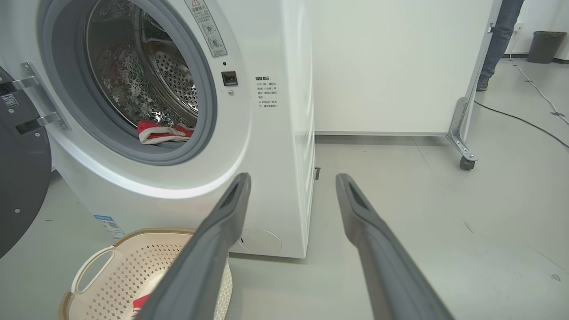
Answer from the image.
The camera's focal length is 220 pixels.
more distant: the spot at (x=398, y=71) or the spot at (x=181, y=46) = spot at (x=398, y=71)
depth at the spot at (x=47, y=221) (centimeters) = 78.2
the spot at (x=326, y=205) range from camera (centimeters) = 73.3
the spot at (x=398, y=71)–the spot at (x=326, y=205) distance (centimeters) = 55.3
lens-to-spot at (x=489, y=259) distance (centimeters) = 52.3
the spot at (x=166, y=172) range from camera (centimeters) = 45.9
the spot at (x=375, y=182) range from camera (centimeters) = 80.5
